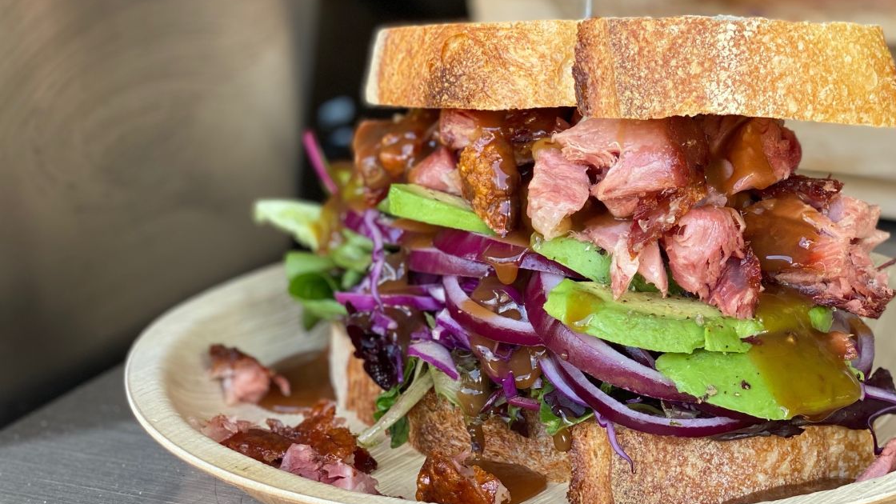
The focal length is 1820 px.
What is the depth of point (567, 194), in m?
0.443
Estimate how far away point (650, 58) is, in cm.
43.4
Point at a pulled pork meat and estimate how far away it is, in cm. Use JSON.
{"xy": [670, 202], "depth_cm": 43.6}
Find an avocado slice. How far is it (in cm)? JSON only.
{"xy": [647, 319], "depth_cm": 43.4}
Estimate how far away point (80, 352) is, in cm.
57.8
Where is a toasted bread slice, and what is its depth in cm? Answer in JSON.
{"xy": [645, 69], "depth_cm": 43.5}
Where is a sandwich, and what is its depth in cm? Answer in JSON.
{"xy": [606, 261], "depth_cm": 44.3}
